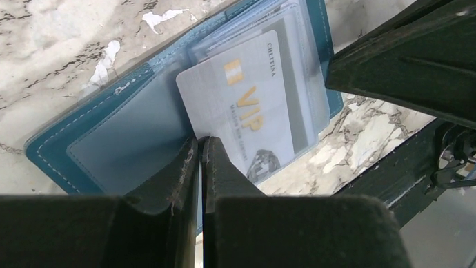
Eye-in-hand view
Q1. Relative to the hand, does the card located at (231, 88) fall on the left or right?
A1. right

Q2. Depth estimate for the card located at (231, 88), please. Report lengths in centimeters.
A2. 15

